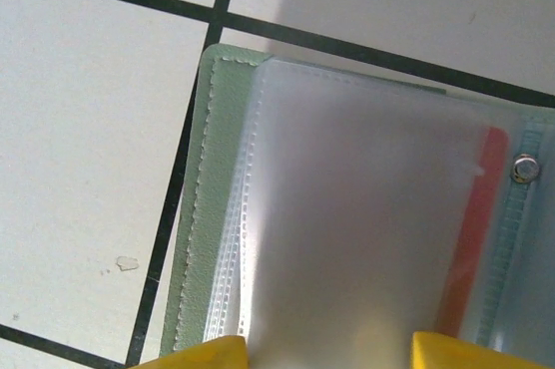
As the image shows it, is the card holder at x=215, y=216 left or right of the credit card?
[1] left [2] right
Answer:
1
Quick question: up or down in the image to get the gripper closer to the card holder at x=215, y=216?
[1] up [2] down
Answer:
1
